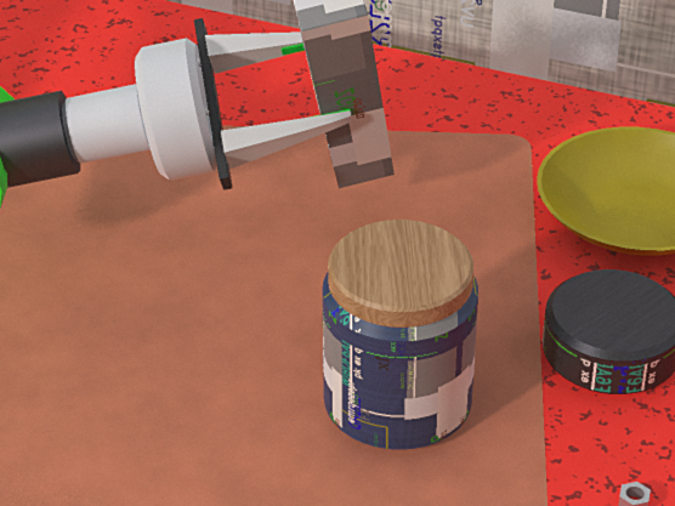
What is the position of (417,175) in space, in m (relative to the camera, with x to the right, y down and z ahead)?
(0.056, -0.055, 1.202)

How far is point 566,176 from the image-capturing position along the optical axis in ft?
3.865

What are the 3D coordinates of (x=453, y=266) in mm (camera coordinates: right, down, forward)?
(65, 7, 949)

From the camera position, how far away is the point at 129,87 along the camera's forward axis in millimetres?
1037

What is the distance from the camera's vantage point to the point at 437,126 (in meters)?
1.250

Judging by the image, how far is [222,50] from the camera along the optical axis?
104.7cm

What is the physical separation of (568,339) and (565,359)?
1.5 centimetres

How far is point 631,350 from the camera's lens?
39.60 inches

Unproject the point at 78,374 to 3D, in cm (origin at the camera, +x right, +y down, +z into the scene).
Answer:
(-15.9, 7.5, 104.3)

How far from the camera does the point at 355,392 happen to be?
3.168 feet

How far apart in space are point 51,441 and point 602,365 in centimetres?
32.9

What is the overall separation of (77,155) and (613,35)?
20.72 inches

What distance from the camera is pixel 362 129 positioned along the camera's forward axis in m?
1.059

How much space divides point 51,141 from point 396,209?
263 millimetres

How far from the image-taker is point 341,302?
37.00 inches

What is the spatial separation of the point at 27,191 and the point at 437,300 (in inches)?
15.20

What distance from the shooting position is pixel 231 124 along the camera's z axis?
125.4 centimetres
